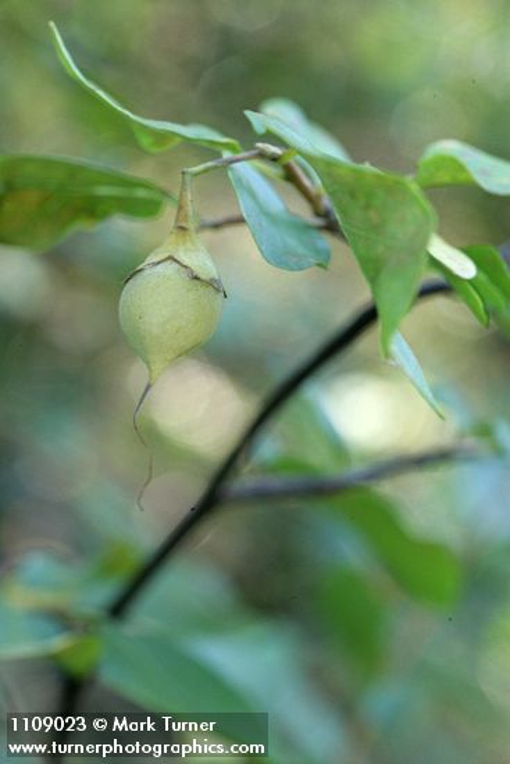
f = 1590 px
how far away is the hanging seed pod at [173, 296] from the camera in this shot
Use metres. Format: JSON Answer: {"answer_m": 0.196}
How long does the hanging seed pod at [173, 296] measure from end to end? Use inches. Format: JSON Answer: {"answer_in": 1.0}
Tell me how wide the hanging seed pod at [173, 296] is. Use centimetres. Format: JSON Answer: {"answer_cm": 1.2}
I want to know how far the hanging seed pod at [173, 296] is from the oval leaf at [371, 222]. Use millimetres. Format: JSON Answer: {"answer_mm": 27}
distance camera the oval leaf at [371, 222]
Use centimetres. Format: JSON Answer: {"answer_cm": 18.5}
